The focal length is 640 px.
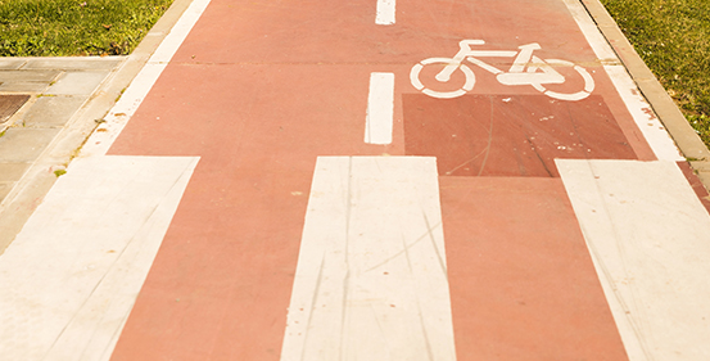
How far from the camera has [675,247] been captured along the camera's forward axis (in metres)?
4.24

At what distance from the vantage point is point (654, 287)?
3.96 meters

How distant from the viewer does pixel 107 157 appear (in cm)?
529

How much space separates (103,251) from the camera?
4383mm

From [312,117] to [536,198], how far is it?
2.10 m

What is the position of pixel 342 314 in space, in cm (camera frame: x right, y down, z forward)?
(-7, 79, 385)

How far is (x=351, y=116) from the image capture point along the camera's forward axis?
569 cm

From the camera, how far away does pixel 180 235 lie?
14.7ft

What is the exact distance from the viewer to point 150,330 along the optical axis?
381 centimetres

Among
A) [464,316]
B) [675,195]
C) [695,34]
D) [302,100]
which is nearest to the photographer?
[464,316]

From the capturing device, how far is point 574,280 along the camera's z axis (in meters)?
4.02

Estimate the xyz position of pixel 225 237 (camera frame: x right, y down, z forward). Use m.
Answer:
(-0.88, 0.38, 4.45)

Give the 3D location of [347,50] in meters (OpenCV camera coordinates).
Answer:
(-0.08, -1.39, 6.82)

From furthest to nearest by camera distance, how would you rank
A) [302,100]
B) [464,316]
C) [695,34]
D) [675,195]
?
[695,34], [302,100], [675,195], [464,316]

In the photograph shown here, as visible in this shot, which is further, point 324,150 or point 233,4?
point 233,4

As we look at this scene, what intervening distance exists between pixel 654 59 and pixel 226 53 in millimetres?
4519

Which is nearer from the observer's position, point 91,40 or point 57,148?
point 57,148

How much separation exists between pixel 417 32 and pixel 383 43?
19.3 inches

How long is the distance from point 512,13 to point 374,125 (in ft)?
10.5

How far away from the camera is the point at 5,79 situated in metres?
6.46

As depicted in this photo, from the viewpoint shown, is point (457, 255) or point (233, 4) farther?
point (233, 4)

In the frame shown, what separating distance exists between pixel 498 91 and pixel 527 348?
9.92ft

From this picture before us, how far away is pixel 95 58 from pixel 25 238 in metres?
2.89
